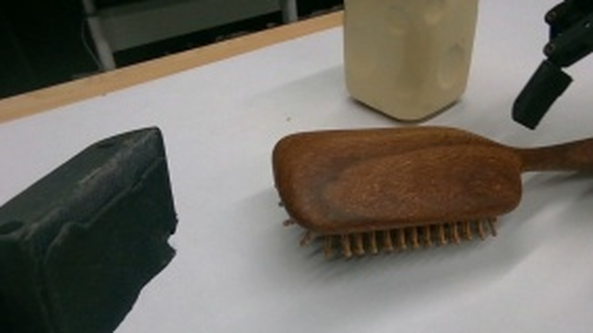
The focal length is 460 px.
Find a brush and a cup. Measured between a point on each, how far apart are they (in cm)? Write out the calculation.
Brush: pixel (397, 172), depth ≈ 23.6 cm
Cup: pixel (411, 30), depth ≈ 30.1 cm
Gap in the image plane ≈ 9.5 cm
Depth gap = 30.1 − 23.6 = 6.5 cm
Straight-line distance = √(gap in the image plane² + depth gap²) = √(9.5² + 6.5²) = 11.5 cm
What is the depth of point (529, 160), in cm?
26.6
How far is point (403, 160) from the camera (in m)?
0.24
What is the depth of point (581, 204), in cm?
27.6
